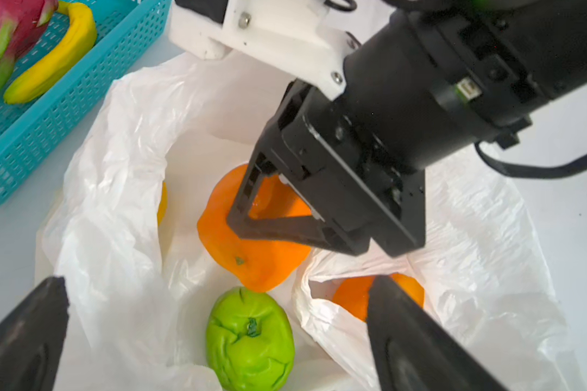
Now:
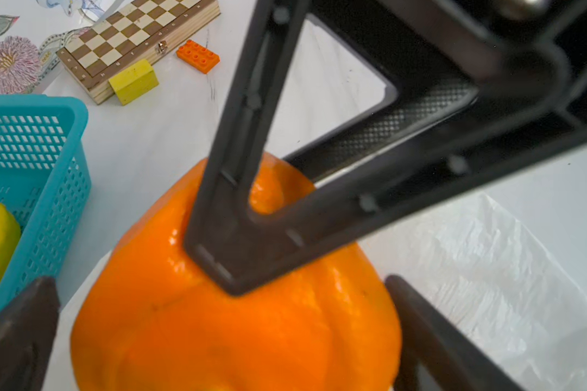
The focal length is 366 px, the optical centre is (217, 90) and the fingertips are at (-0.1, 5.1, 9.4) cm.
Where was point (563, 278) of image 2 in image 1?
[536, 253]
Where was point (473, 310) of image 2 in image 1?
[445, 249]
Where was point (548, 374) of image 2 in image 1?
[484, 308]
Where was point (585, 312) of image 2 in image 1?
[540, 281]
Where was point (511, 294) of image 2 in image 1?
[485, 249]
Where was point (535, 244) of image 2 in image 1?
[526, 221]
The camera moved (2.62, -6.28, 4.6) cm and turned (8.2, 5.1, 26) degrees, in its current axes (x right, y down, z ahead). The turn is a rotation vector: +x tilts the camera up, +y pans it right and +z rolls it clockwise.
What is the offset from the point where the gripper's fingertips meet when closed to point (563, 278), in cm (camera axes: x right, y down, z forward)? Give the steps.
Match in image 1: (536, 253)
Lens distortion: small
Without the rotation = (536, 253) rotated by (-8.2, -5.1, -26) degrees = (543, 153)
Parallax in y = 153 - 278 = -125 px
Pixels from centre = 153 - 90 = 63 px
Depth = (focal length * move down - pixels from centre * move ahead) / parallax = (366 * (-6.28) - 63 * 4.6) / (-125) = (-2298.48 - 289.8) / (-125) = -2588.28 / (-125) = 20.7 cm
Right of the camera: about 19.6 cm
Down from the camera: about 10.0 cm
From the fingertips = (right, down, depth) - fingertips = (19.6, 10.0, 20.7) - (-0.1, 5.1, 9.4) = (19.7, 4.9, 11.3) cm
Between the fingers? no
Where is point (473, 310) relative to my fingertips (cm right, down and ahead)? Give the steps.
Match in image 1: (445, 249)
Lens distortion: small
Without the rotation = (445, 249) rotated by (-8.2, -5.1, -26) degrees = (470, 190)
Parallax in y = 190 - 310 = -120 px
Pixels from centre = 190 - 90 = 100 px
Depth = (focal length * move down - pixels from centre * move ahead) / parallax = (366 * (-6.28) - 100 * 4.6) / (-120) = (-2298.48 - 460) / (-120) = -2758.48 / (-120) = 23.0 cm
Right of the camera: about 16.1 cm
Down from the camera: about 13.0 cm
From the fingertips = (right, down, depth) - fingertips = (16.1, 13.0, 23.0) - (-0.1, 5.1, 9.4) = (16.2, 7.9, 13.6) cm
Between the fingers? no
